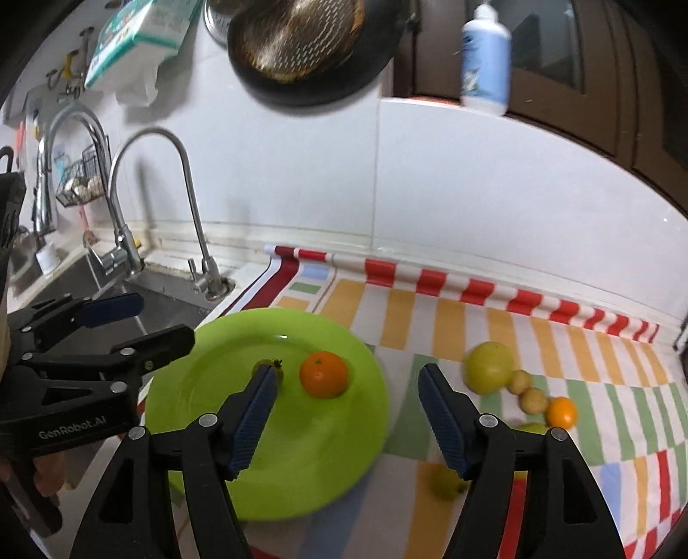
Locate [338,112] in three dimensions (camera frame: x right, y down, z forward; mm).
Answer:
(-11, -221, 263)

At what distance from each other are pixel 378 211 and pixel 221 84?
31.0 centimetres

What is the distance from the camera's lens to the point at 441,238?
12.74 inches

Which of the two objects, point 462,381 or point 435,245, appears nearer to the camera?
point 462,381

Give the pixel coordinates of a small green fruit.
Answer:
(278, 368)

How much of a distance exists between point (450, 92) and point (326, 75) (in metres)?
0.17

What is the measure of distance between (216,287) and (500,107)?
0.46m

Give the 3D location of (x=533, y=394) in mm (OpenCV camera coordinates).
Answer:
(176, 93, 192)

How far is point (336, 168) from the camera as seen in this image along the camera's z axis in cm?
31.0

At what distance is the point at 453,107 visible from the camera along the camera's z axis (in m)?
0.22

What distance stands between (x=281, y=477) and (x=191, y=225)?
459 mm

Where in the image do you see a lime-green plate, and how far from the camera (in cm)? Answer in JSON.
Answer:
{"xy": [206, 374], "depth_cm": 22.7}

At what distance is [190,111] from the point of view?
29.7 centimetres

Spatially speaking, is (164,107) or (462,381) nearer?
(462,381)

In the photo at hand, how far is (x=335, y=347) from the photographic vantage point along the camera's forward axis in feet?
0.84

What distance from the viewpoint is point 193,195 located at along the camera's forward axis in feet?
0.93

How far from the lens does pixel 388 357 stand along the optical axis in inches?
10.42

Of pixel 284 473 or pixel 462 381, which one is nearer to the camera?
pixel 284 473

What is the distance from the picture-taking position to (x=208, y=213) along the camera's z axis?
1.355 feet
